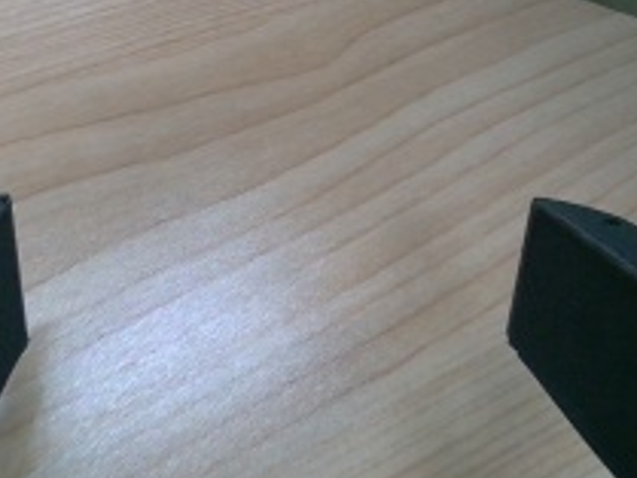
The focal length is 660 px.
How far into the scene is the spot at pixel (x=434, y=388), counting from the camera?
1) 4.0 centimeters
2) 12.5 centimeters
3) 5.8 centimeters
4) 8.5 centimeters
2)
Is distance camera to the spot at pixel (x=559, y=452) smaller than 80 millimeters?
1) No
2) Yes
1)
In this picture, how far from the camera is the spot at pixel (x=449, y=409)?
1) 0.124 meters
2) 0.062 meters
1)
